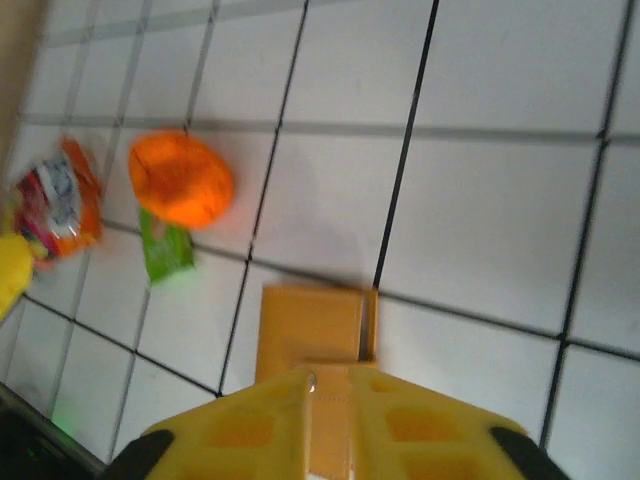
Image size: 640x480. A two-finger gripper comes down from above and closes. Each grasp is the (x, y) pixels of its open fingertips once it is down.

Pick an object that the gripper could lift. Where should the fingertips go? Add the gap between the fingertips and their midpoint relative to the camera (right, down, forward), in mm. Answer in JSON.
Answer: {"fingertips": [[180, 240], [199, 127]], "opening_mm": 83, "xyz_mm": [-93, -44, 282]}

